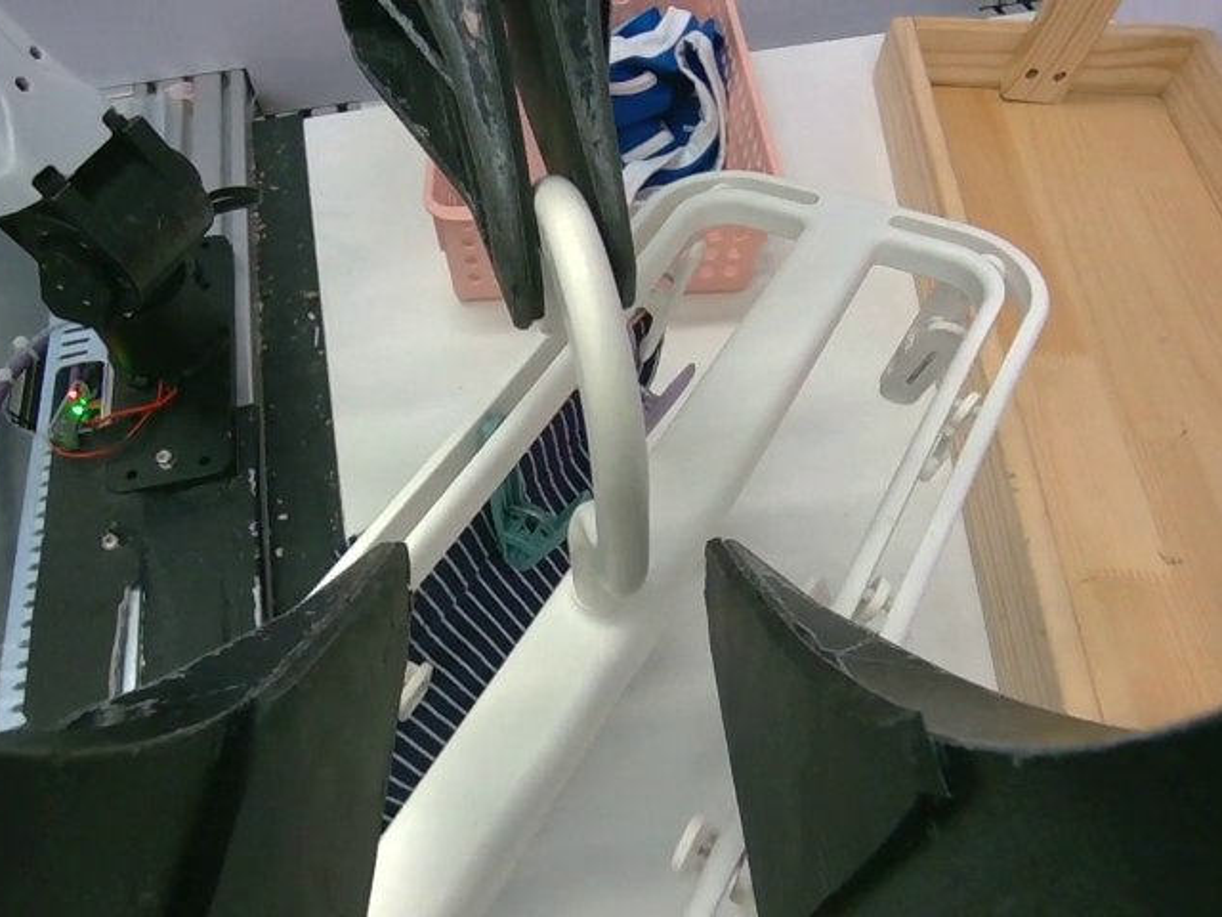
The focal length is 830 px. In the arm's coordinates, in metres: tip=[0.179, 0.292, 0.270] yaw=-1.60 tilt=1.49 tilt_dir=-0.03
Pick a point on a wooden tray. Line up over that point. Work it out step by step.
Wooden tray: pixel (1173, 516)
Spot straight below the gripper: (556, 649)
Offset right in the picture ≈ 0.332 m
Offset up in the picture ≈ 0.156 m
Picture right, in the arm's axes = (cos(yaw), sin(yaw)) = (cos(-1.60), sin(-1.60)) = (-0.029, -1.000)
Picture up, in the arm's axes = (-sin(yaw), cos(yaw)) = (1.000, -0.029)
Move = offset right × picture right + offset up × picture up = 0.332 × (-0.029, -1.000) + 0.156 × (1.000, -0.029) = (0.146, -0.337) m
Goal = tip + move = (0.179, 0.292) + (0.146, -0.337) = (0.325, -0.045) m
Length of the move = √(0.146² + (-0.337)²) = 0.367 m
Already lined up (within 0.02 m)? 0.367 ≥ 0.02, so no
